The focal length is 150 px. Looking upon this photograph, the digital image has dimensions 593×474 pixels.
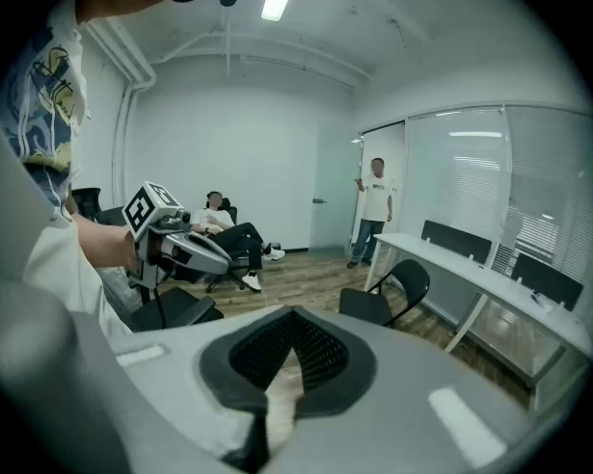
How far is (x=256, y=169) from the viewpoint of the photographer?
6.652 feet

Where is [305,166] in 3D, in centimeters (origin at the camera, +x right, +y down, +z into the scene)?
(14.2, -114.0, 219.6)

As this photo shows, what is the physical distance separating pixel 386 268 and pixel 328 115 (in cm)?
270.3

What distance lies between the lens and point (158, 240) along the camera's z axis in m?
0.161

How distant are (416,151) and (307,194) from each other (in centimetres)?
170.5

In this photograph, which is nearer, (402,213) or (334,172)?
(402,213)

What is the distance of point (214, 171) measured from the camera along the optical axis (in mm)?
1856

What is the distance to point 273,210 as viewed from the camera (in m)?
2.301

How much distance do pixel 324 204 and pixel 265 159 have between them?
1206 millimetres

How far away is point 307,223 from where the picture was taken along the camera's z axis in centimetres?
251.6

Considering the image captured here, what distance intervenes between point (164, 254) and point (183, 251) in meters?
0.036

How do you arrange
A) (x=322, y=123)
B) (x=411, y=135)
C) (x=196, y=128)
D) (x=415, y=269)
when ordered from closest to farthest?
1. (x=415, y=269)
2. (x=411, y=135)
3. (x=196, y=128)
4. (x=322, y=123)

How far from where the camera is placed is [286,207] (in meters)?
2.341

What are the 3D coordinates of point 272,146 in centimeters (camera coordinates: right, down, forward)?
(-36.3, -137.2, 198.2)

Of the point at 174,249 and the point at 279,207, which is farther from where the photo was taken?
the point at 279,207

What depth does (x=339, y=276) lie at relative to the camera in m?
2.091

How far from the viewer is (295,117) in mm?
1917

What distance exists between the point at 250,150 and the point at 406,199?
2.312 meters

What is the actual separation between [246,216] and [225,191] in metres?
0.504

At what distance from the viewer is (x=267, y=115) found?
5.919 ft

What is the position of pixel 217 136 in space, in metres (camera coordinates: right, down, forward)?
(-1.148, -1.470, 1.704)

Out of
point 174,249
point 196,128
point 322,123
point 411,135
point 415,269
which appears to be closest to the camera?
point 174,249

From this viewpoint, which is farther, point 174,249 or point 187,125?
point 187,125
